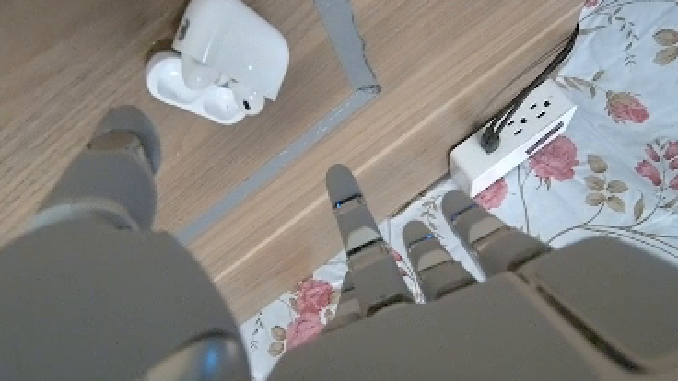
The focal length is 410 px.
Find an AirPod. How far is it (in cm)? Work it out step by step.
Pixel: (216, 76)
Opposite edges: (176, 33), (274, 100)
Span in the image = sqrt((274 - 176)**2 + (100 - 33)**2) = 119 px
Real span ~ 5.2 cm
Distance = focal length * real span / span in the image = 410 * 5.2 / 119 = 17.9 cm
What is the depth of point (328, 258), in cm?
55.3
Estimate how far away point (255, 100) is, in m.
0.20
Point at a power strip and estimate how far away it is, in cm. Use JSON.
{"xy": [538, 120], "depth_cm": 45.6}
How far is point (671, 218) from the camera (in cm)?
44.6
